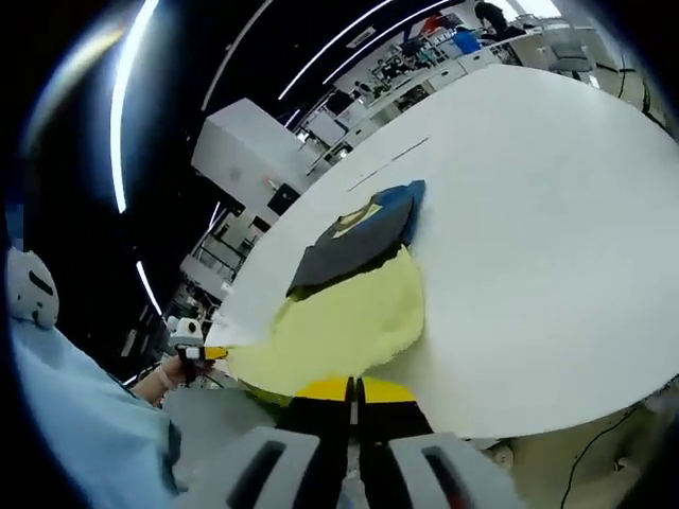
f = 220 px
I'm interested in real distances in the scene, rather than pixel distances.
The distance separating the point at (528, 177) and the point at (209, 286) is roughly 254.8 in.
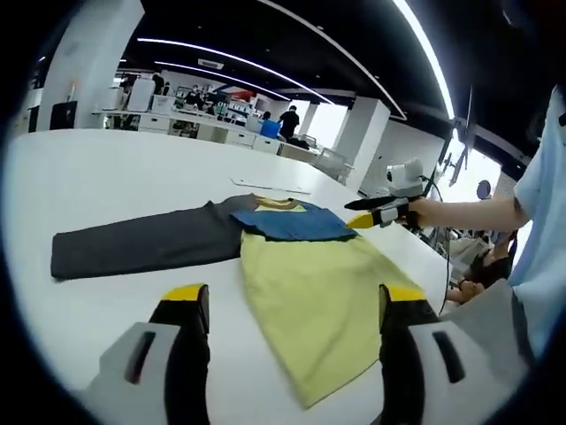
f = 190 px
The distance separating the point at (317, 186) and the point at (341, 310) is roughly 25.7 in.
